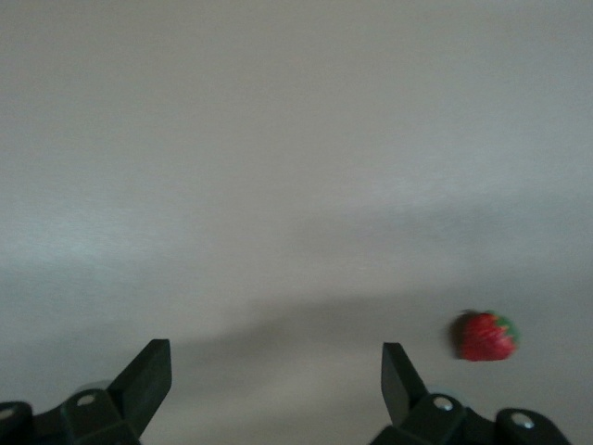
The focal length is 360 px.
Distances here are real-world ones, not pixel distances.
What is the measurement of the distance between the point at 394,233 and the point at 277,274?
0.286 feet

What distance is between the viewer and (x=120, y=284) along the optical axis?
240 millimetres

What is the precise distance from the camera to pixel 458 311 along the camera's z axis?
0.257 meters

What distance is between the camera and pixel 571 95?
0.267 m

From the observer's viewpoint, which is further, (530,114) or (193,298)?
(530,114)

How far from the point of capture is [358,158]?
0.254 meters

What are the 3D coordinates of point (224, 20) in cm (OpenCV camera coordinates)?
(-5.2, -14.4, 25.0)

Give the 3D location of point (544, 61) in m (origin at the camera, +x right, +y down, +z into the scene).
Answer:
(0.183, -0.123, 0.266)

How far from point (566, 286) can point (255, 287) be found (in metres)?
0.229

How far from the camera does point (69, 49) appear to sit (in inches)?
9.53

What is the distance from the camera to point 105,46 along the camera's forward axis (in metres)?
0.244

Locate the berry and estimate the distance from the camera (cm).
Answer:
(484,335), 23.8 cm

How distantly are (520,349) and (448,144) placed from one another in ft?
0.519

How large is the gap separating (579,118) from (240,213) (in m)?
0.262

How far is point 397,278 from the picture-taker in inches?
9.99

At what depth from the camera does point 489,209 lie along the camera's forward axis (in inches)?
10.24
